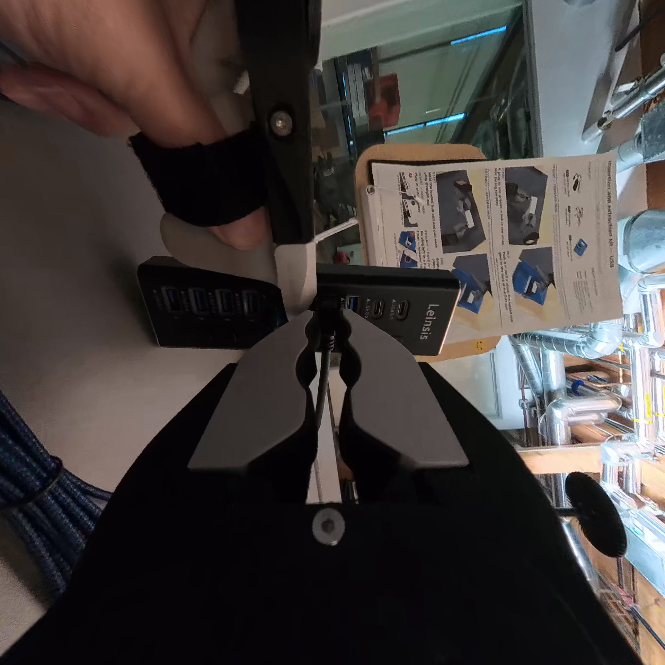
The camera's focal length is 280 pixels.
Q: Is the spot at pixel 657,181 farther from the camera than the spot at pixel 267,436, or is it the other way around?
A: the spot at pixel 657,181
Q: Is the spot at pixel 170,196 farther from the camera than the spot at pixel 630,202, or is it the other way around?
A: the spot at pixel 630,202
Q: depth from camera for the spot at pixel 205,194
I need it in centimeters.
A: 8.4 cm
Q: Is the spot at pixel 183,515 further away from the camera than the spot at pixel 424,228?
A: no
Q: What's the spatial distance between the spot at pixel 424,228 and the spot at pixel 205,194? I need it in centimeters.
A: 41.4 cm
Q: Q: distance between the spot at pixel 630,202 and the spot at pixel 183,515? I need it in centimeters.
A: 354.9 cm
